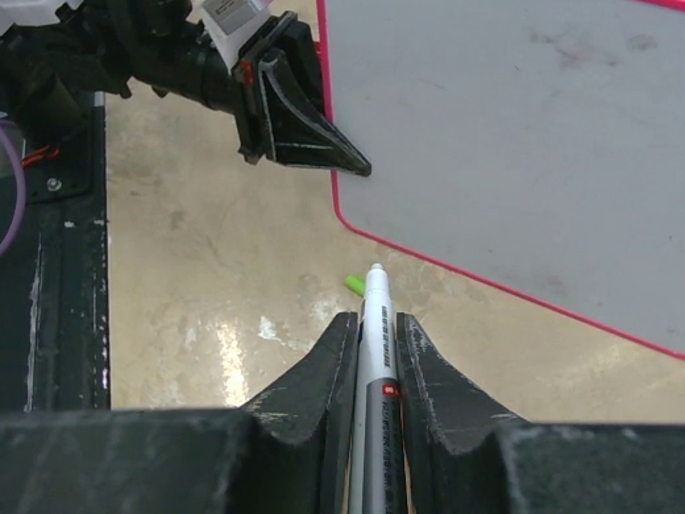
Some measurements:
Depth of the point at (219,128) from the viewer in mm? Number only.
594
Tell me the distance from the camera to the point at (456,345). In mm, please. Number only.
443
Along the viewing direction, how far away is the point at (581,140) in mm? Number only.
308
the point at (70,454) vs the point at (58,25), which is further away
point at (58,25)
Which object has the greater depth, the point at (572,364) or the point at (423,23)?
point at (572,364)
